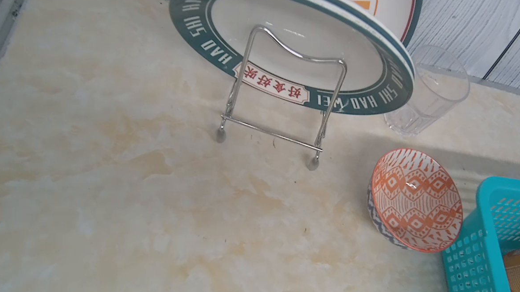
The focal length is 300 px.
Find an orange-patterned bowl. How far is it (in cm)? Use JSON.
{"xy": [412, 195], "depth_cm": 37.4}
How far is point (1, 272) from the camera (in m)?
0.238
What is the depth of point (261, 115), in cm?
36.6
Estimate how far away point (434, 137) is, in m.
0.448
